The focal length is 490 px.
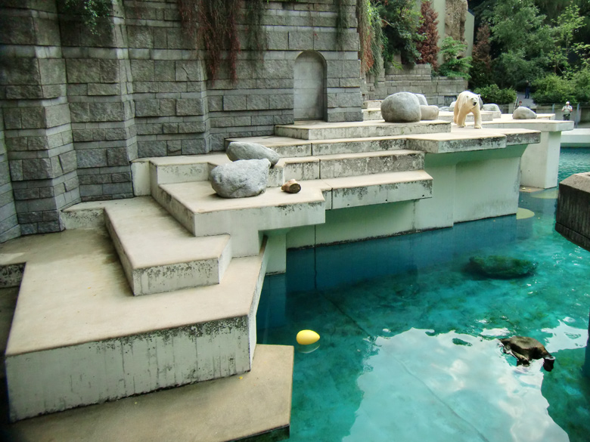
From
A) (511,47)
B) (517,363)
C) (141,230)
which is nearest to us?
(517,363)

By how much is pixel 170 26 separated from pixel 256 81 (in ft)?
5.01

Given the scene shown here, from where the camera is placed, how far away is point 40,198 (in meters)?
5.49

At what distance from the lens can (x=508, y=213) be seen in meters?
8.44

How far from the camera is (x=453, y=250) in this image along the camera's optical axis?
684cm

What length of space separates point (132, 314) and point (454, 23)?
24139mm

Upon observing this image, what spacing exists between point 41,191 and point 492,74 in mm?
23264

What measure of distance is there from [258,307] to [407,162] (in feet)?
10.2

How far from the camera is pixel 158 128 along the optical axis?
689cm

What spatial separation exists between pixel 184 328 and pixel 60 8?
434 centimetres

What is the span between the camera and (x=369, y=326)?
4.77 m

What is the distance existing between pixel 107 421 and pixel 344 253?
13.5ft

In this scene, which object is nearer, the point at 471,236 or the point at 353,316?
the point at 353,316

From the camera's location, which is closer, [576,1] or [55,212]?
[55,212]

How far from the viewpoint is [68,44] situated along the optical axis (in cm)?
577

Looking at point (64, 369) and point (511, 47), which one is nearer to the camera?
point (64, 369)

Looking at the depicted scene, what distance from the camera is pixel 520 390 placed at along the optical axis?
3.72 meters

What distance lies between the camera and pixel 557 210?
3.32m

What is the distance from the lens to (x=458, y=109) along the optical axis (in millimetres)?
9477

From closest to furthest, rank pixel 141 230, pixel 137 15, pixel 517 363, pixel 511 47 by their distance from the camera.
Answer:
pixel 517 363, pixel 141 230, pixel 137 15, pixel 511 47

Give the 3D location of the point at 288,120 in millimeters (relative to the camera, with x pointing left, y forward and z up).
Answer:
(106, 8070, 1655)

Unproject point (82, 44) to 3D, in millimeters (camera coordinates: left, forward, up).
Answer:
(2523, 5812, 2098)

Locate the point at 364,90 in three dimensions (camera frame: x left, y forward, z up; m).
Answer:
(-2.36, 16.70, 4.46)
